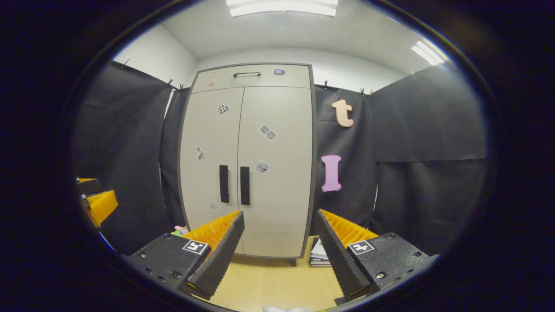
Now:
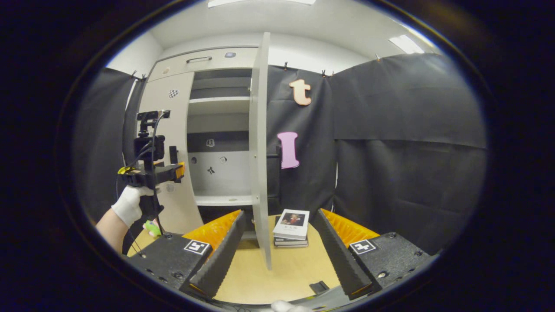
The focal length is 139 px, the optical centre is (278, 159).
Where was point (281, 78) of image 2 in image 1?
[323, 98]
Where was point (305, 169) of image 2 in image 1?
[346, 192]
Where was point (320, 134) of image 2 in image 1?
[362, 156]
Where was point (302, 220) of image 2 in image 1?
hidden
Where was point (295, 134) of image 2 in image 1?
[338, 157]
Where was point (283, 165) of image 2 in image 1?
[325, 188]
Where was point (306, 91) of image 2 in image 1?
[348, 111]
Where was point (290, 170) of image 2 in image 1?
[332, 194]
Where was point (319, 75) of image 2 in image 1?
[358, 94]
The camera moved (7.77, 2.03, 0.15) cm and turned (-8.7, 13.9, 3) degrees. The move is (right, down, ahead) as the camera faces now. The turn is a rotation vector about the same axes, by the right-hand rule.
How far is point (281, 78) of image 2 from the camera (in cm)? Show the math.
Match in image 1: (323, 98)
Lens distortion: too large to triangulate
Estimated depth ≈ 101.1 cm
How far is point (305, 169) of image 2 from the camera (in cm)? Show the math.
Match in image 1: (346, 192)
Lens distortion: too large to triangulate
Estimated depth ≈ 114.9 cm
